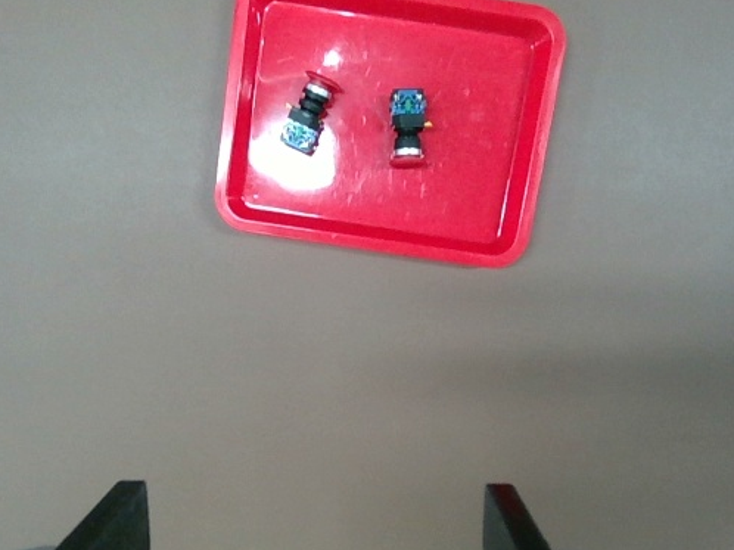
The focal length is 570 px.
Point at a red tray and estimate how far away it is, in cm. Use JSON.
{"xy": [484, 56], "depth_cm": 59.7}
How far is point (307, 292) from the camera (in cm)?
64.3
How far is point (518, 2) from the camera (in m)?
0.562
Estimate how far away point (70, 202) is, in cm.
62.9
